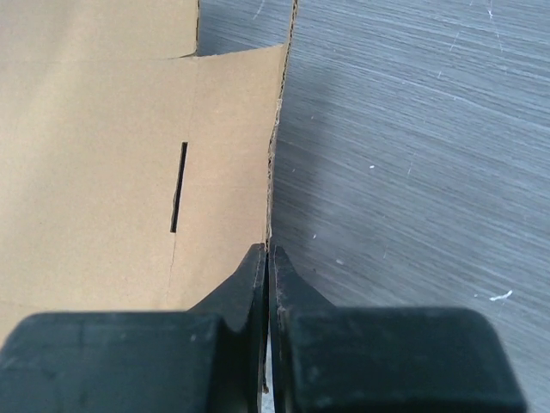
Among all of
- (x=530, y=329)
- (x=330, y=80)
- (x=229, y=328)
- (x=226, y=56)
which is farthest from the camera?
(x=330, y=80)

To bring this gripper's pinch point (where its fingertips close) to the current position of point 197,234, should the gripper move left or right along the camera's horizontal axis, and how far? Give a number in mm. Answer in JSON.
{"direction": "left", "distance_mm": 42}

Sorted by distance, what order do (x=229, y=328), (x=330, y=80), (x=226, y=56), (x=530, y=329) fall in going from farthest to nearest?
(x=330, y=80) > (x=226, y=56) > (x=530, y=329) > (x=229, y=328)

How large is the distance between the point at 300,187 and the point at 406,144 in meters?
0.074

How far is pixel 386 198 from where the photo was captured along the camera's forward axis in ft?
0.691

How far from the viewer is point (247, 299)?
0.086 meters

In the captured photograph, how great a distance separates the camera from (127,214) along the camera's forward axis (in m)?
0.219

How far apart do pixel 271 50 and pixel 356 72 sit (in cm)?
6.8

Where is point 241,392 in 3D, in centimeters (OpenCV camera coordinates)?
(-0.5, 3.3, 6.2)

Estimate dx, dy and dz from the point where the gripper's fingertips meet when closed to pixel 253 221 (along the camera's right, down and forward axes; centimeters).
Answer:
(-0.8, -1.1, 4.5)

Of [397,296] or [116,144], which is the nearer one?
[397,296]

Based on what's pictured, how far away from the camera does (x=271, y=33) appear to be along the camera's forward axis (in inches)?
10.33

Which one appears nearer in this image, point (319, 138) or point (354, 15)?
point (319, 138)

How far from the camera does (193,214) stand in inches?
8.14

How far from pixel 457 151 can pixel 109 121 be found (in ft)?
0.761

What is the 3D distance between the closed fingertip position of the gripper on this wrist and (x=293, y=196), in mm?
79

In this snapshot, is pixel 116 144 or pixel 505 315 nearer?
pixel 505 315

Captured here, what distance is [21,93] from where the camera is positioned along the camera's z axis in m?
0.252

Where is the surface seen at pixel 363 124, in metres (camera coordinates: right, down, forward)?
(0.063, -0.058, 0.228)

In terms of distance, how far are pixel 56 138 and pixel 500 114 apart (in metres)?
0.302

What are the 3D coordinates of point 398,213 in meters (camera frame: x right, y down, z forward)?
(0.078, 0.002, 0.207)

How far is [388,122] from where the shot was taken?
0.738ft

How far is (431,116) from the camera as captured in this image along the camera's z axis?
22.1 centimetres

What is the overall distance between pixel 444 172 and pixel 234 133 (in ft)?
0.436

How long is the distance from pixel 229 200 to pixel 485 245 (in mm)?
151

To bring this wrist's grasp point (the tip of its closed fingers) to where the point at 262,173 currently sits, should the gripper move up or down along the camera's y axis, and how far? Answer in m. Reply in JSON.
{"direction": "up", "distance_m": 0.039}

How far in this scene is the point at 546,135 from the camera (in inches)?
8.05
